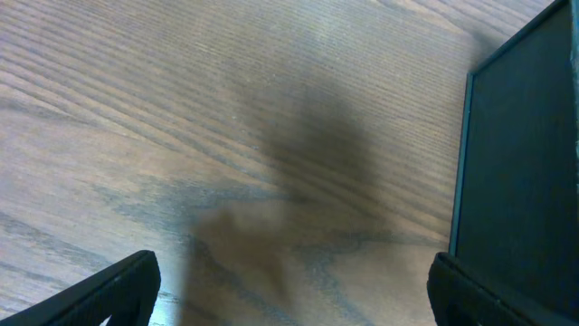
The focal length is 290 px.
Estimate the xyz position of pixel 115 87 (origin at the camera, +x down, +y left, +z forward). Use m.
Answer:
(-0.050, 0.116, 0.191)

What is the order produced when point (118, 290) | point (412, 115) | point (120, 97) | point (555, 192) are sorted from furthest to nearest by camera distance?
point (412, 115) → point (120, 97) → point (555, 192) → point (118, 290)

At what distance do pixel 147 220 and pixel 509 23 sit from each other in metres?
0.338

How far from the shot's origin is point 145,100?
191 millimetres

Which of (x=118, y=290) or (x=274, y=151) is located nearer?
(x=118, y=290)

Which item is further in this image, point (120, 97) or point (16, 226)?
point (120, 97)

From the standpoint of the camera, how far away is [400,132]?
0.695 feet

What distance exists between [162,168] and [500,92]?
0.222m

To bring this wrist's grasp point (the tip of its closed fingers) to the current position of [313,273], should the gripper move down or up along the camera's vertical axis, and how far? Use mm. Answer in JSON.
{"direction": "down", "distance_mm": 31}

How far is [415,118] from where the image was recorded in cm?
21.8

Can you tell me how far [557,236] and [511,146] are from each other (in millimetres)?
60

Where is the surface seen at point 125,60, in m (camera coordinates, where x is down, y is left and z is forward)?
(-0.070, 0.113, 0.198)

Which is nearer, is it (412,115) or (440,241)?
(440,241)

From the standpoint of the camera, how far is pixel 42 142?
174 millimetres

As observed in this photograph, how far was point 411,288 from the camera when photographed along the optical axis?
0.179m

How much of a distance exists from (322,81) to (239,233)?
0.122 meters

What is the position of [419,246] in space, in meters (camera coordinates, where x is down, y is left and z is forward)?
(0.053, -0.082, 0.188)

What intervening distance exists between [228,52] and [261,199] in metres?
0.109

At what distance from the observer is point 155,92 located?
0.194 m

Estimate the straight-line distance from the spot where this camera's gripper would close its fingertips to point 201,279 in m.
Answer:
0.090

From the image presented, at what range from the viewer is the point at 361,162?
20.0 cm

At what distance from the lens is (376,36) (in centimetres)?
23.6

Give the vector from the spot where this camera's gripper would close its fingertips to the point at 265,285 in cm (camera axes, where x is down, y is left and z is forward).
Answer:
(3.6, 1.4, 7.2)

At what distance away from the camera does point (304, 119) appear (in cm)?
20.4

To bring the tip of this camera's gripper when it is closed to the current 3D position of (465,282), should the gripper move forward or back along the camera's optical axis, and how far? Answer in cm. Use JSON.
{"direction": "back", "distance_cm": 2.0}

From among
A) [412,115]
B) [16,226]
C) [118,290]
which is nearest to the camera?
[118,290]

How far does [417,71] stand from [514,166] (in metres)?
0.107
